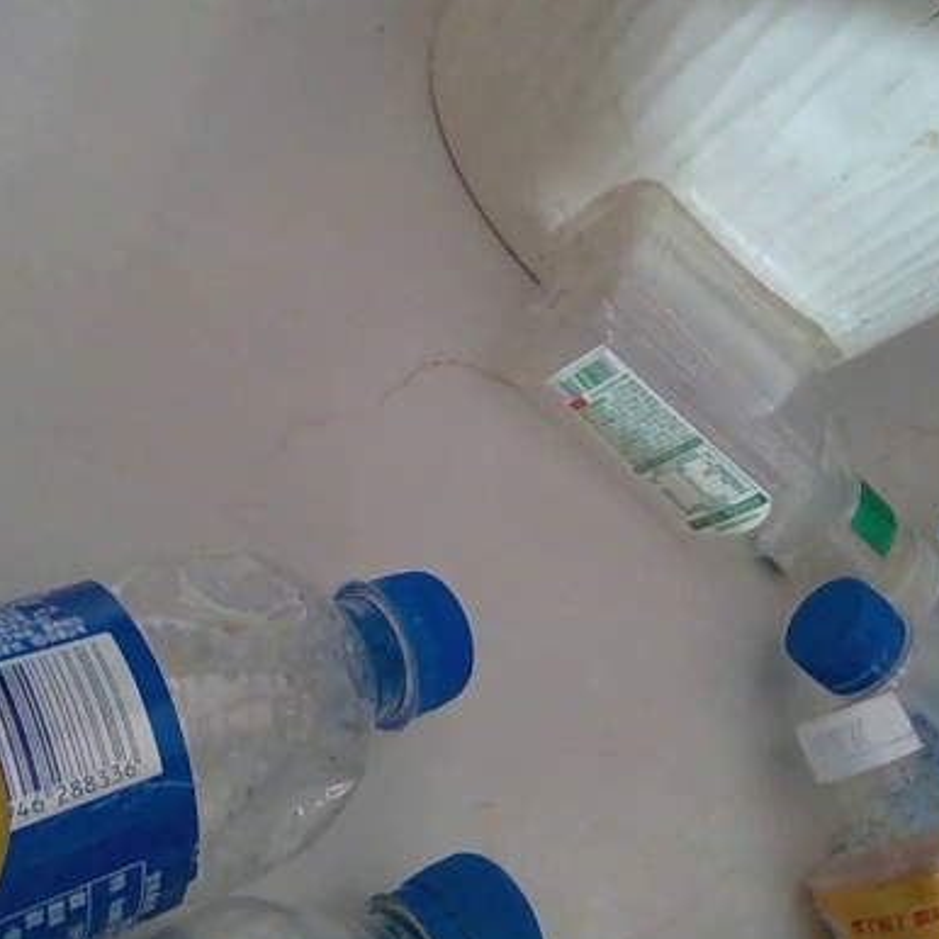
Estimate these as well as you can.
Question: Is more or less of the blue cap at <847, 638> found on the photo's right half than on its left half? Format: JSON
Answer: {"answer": "more"}

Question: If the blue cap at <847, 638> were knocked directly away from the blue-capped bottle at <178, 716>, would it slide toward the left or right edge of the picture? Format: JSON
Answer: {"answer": "right"}

